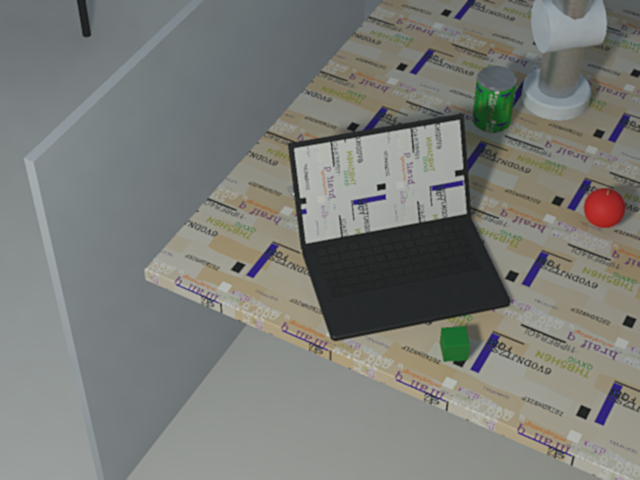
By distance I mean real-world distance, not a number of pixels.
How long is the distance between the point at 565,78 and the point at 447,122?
0.348 meters

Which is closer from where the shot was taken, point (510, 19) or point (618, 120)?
point (618, 120)

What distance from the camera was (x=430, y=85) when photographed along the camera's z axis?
8.246 ft

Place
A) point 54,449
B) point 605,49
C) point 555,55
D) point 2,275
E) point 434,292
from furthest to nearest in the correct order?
point 2,275 > point 54,449 > point 605,49 > point 555,55 > point 434,292

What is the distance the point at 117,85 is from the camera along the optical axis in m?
2.259

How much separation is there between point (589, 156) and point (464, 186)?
0.981 ft

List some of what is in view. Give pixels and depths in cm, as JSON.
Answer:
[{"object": "can", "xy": [494, 99], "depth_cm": 235.1}, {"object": "cube", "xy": [454, 343], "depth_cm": 200.6}]

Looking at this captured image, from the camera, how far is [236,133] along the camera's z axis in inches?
108.87

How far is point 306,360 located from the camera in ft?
10.296

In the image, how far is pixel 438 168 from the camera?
2195mm

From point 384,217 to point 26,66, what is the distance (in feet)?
6.843

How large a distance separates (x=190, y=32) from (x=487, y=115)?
588 mm

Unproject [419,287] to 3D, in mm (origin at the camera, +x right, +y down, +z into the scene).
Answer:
(167, 80, 2125)

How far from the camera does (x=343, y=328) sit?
206.4cm

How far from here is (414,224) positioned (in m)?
2.220

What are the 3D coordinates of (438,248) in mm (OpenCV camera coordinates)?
(204, 15, 2186)

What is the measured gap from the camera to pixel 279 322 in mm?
2088

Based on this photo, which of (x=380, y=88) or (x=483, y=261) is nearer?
(x=483, y=261)
